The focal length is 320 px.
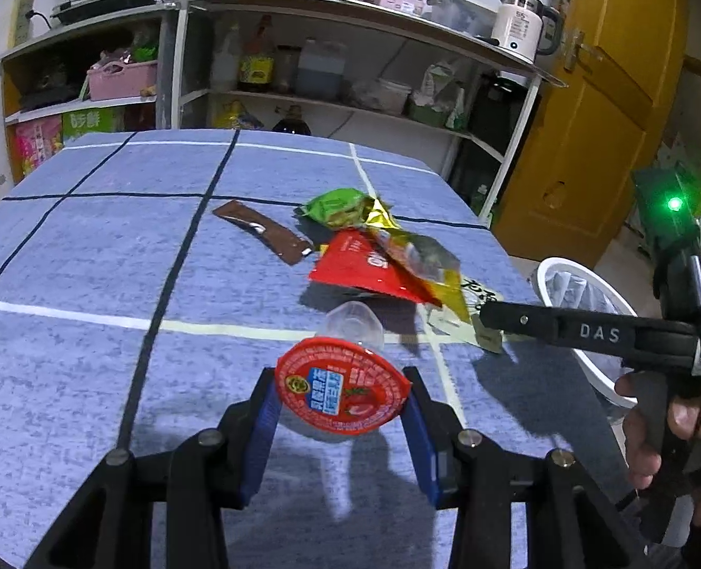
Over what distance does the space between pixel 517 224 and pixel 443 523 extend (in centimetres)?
124.9

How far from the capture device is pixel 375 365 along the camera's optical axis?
0.094m

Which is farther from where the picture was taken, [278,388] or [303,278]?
[303,278]

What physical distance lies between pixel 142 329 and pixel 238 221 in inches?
4.76

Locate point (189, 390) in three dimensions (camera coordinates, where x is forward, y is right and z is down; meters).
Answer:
(0.135, -0.076, 0.050)

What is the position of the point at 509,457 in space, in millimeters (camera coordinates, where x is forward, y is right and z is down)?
(69, 42, 45)

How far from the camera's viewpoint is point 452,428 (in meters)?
0.078

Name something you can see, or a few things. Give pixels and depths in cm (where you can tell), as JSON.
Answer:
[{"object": "brown sachet", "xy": [266, 238], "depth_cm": 23.2}, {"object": "clear jelly cup", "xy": [339, 385]}]

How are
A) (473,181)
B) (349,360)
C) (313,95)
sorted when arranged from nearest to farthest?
(349,360)
(313,95)
(473,181)

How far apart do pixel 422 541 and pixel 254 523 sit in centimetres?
7.1

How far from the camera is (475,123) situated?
3.624ft

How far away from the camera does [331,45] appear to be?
868mm

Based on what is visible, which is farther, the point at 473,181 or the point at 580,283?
the point at 473,181

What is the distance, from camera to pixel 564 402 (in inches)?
7.09

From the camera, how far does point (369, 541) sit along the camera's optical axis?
0.332ft

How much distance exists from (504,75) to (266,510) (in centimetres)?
150.4

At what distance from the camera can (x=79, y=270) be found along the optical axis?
16.6 centimetres

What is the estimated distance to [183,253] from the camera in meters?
0.206
